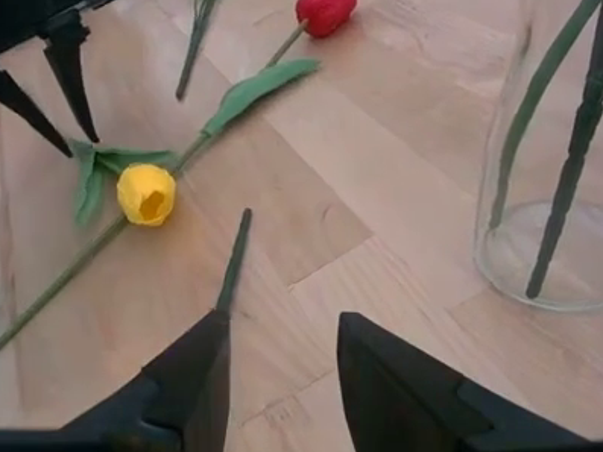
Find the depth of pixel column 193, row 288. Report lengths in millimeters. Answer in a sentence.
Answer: Along the camera's viewing axis, pixel column 193, row 288 is 240 millimeters out.
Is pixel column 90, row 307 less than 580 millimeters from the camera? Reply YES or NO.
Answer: YES
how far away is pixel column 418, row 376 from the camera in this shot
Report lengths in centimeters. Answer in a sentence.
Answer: Seen from the camera, pixel column 418, row 376 lies at a depth of 8 centimeters.
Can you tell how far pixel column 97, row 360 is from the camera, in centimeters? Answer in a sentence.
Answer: The distance between the lens and pixel column 97, row 360 is 23 centimeters.
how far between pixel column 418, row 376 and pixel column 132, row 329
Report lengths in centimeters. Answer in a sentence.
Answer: The estimated distance from pixel column 132, row 329 to pixel column 418, row 376 is 19 centimeters.
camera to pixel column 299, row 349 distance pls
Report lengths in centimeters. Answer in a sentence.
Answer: Along the camera's viewing axis, pixel column 299, row 349 is 20 centimeters out.
